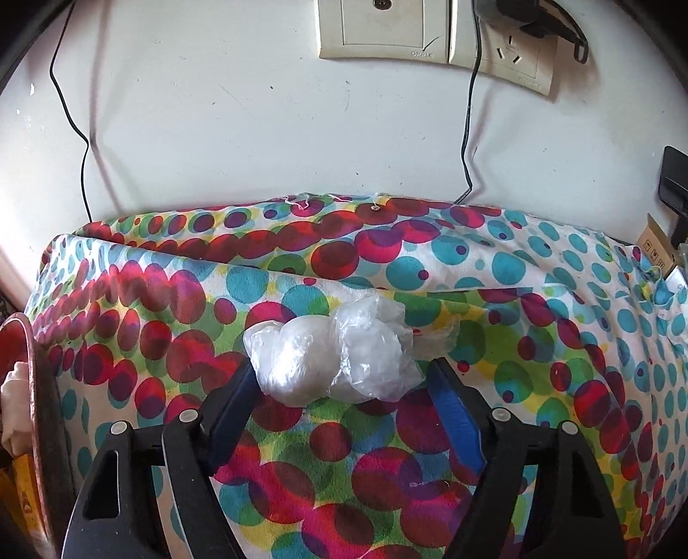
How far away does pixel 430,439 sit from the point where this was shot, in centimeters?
10 cm
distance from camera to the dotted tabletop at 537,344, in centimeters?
12 cm
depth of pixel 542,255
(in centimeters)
17 cm
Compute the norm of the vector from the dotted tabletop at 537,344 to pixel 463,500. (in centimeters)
9 cm
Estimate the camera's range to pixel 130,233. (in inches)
8 in
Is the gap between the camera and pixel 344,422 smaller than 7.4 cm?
No
